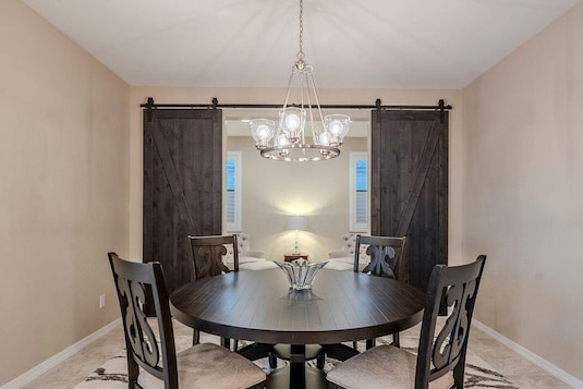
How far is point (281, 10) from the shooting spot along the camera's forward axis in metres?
2.55

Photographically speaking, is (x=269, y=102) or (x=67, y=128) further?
(x=269, y=102)

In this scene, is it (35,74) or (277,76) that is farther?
(277,76)

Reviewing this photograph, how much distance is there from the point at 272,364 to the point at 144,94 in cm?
324

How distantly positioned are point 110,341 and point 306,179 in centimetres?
400

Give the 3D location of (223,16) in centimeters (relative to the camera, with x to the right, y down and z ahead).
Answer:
(-49, -129, 265)

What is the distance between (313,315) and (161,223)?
9.75 ft

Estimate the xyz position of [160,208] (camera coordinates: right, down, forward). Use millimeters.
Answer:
(-1473, 165, 4037)

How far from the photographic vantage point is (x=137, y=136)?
161 inches

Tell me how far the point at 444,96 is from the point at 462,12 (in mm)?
1656

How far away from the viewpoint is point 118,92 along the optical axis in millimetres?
3824

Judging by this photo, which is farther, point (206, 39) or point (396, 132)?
point (396, 132)

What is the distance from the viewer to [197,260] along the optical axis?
8.70ft

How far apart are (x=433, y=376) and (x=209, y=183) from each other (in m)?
3.21

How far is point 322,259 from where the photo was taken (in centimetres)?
612

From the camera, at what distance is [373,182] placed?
4.03 meters

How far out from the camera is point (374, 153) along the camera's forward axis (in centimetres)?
404

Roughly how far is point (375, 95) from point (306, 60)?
110 centimetres

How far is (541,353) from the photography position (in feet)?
8.68

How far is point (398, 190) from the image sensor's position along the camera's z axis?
4032 millimetres

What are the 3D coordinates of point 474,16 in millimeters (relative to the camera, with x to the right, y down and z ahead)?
(1326, -1282, 2581)
